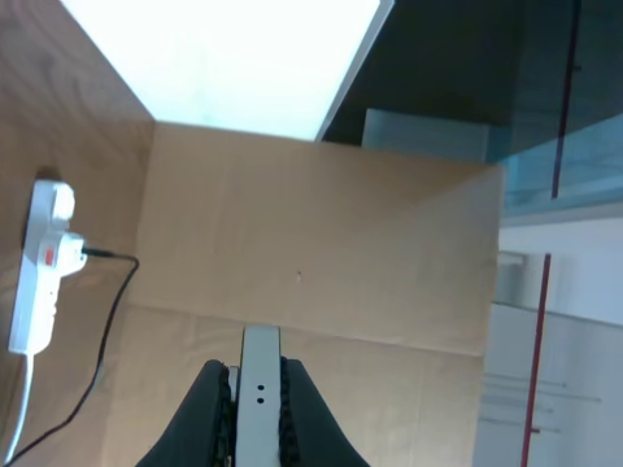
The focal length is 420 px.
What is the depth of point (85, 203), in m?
0.641
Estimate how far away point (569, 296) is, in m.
2.560
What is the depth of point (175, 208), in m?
0.929
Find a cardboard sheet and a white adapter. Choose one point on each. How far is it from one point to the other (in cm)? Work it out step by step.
Cardboard sheet: at (325, 239), depth ~ 90.1 cm
White adapter: at (53, 258), depth ~ 47.3 cm
Offset in the image plane ~ 37.6 cm
Depth offset = 90.1 - 47.3 = 42.8 cm
Distance = sqrt(offset in the image plane**2 + depth offset**2) = sqrt(37.6**2 + 42.8**2) = 57.0 cm
